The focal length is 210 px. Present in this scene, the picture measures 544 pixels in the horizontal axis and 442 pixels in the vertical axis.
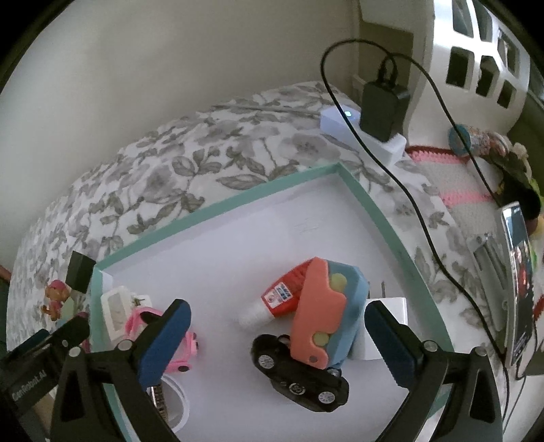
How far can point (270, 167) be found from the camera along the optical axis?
22.9 centimetres

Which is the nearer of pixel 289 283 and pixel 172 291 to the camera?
pixel 289 283

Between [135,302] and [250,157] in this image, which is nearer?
[135,302]

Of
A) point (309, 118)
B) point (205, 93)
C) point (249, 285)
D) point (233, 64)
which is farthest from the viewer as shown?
point (205, 93)

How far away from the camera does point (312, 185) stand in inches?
7.53

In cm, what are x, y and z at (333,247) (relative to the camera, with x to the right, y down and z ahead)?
(4.8, 0.7, 17.0)

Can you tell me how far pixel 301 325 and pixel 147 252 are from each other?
0.165 metres

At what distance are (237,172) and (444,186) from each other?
0.268m

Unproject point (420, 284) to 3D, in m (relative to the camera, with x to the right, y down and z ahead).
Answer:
(0.105, 0.032, 0.123)

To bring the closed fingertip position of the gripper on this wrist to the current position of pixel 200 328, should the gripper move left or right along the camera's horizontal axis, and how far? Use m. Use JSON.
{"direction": "left", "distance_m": 0.063}

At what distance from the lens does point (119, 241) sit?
0.214 meters

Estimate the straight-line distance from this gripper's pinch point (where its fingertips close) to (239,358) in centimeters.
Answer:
6.0

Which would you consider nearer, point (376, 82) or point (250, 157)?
point (376, 82)

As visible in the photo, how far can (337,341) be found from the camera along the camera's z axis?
0.109 metres

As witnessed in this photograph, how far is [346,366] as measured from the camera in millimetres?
125

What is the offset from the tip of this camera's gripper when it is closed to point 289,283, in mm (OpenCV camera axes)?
(8, -6, 12)

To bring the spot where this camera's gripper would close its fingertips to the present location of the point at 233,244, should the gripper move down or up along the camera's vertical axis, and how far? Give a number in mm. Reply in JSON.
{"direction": "up", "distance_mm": 32}

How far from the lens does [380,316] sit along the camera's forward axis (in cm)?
8.4

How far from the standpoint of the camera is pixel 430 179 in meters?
0.203

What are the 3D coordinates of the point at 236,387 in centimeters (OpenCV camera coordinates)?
(-2.9, 11.0, 12.7)

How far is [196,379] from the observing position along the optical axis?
13.1 cm

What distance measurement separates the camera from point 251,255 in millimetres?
177

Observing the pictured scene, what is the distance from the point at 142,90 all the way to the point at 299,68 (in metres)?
0.344

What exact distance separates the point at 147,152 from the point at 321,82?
36.7 cm

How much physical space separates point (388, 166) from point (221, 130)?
244 mm

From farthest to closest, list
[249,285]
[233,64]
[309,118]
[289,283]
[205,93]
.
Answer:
[205,93] > [233,64] > [309,118] > [249,285] > [289,283]

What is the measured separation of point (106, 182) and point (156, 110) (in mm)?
193
